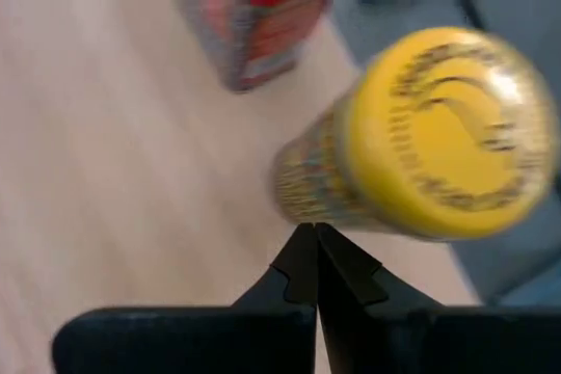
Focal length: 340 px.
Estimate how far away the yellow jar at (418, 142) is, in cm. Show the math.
Physical span: about 4.4 cm
Edge pixels: (408, 231), (432, 28)
Span in pixels = sqrt((432 - 408)^2 + (231 - 28)^2) = 204 px
Depth = focal length * physical span / span in pixels = 340 * 4.4 / 204 = 7.3 cm
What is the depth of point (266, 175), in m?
0.17
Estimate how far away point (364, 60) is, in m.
1.13
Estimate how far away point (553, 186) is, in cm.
125.1
